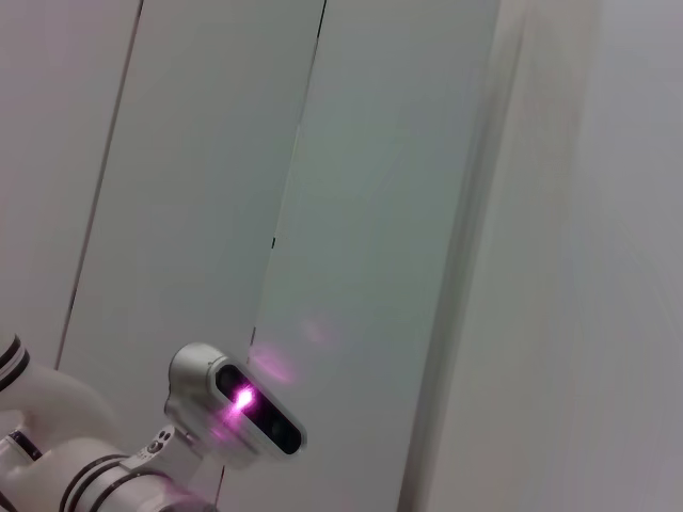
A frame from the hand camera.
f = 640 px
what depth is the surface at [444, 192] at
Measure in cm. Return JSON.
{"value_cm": 112.2}
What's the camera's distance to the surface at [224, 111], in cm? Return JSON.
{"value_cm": 128.7}
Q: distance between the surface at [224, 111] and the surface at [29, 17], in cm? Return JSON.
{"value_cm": 40.7}
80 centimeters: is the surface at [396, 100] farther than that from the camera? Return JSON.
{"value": true}
